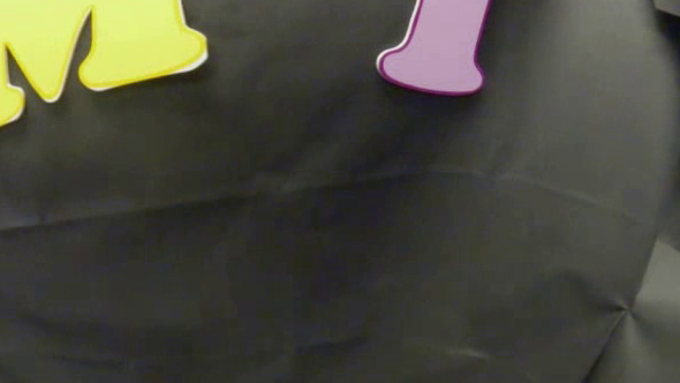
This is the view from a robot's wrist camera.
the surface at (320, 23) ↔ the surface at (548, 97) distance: 26.8 centimetres
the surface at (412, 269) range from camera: 46.9 centimetres
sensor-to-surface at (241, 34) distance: 33.5 centimetres
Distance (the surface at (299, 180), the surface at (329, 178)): 3.3 centimetres
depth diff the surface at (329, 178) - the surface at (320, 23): 7.2 centimetres
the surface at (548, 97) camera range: 39.4 centimetres
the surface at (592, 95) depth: 38.0 centimetres
